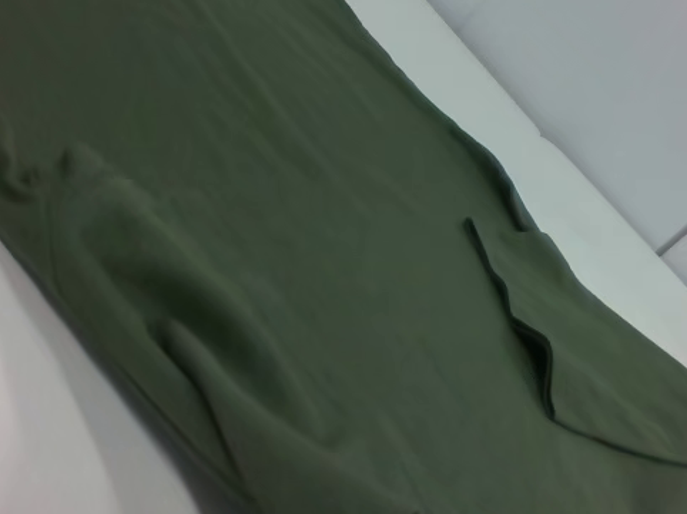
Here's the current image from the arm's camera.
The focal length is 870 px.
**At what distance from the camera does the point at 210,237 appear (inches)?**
14.3 in.

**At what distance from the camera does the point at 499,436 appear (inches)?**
16.0 in.

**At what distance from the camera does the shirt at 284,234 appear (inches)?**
16.0 in.

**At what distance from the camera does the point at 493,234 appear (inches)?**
23.7 in.

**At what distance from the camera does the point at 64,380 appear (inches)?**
10.2 in.

